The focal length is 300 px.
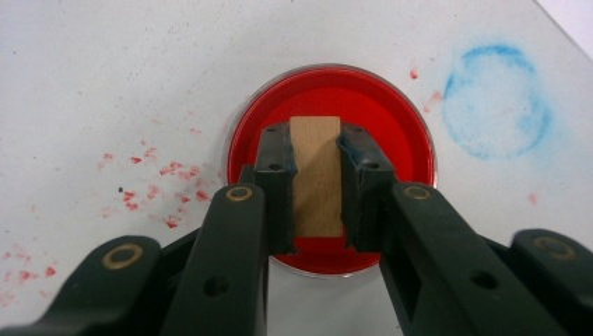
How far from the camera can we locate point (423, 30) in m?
0.129

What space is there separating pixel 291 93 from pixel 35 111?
110 mm

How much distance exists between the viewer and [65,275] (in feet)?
0.405

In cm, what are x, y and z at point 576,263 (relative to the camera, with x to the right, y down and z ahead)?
(5.4, 1.8, 5.8)

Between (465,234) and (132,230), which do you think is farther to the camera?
(132,230)

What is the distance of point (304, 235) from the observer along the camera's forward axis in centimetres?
10.3

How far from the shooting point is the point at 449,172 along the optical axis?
0.126 m

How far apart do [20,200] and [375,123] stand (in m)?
0.148

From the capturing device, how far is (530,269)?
2.39 inches

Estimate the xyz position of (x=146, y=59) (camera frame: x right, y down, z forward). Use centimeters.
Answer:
(-6.4, -4.6, 12.9)

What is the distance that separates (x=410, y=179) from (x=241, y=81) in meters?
0.079

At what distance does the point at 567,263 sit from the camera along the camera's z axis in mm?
58

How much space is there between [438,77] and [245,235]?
10.9 cm

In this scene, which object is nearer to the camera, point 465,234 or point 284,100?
point 465,234

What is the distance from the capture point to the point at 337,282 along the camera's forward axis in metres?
0.123

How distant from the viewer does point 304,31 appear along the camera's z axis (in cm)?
12.9
